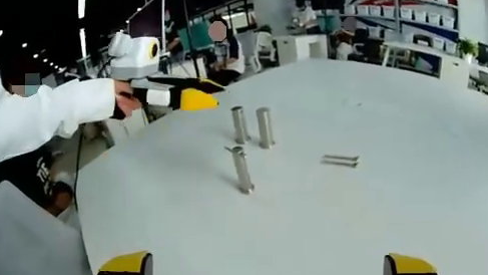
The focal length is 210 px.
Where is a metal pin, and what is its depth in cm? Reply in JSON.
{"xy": [268, 141], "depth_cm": 34.5}
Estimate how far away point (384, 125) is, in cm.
35.4
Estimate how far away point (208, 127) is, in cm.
45.9
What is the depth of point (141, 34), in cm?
65.4
